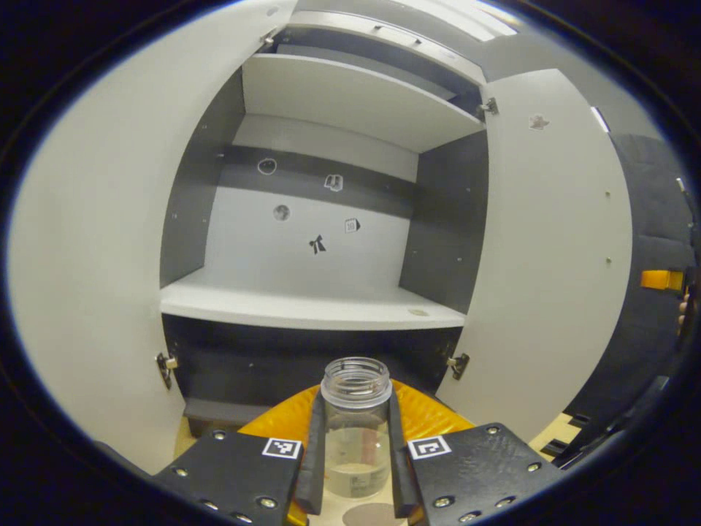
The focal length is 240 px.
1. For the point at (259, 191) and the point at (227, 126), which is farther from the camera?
The point at (259, 191).
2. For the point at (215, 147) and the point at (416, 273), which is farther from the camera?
The point at (416, 273).
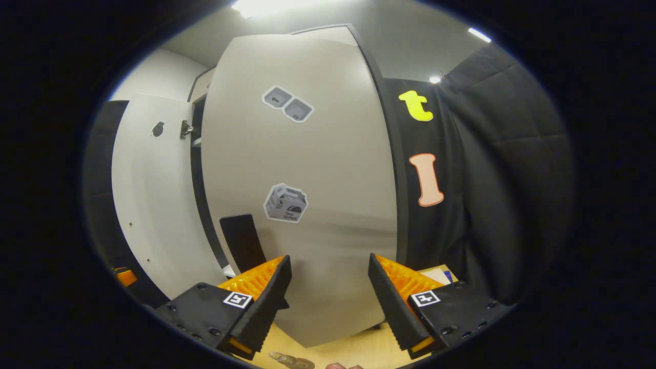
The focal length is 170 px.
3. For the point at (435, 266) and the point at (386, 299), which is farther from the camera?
The point at (435, 266).
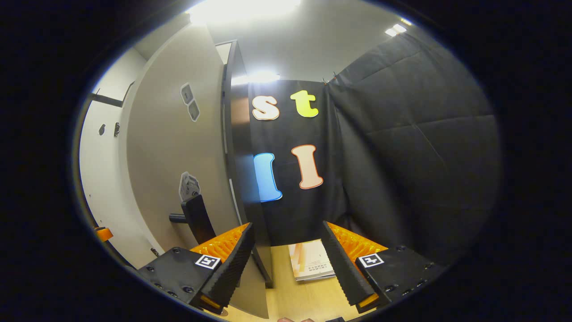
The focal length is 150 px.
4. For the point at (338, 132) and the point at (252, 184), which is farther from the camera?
The point at (338, 132).
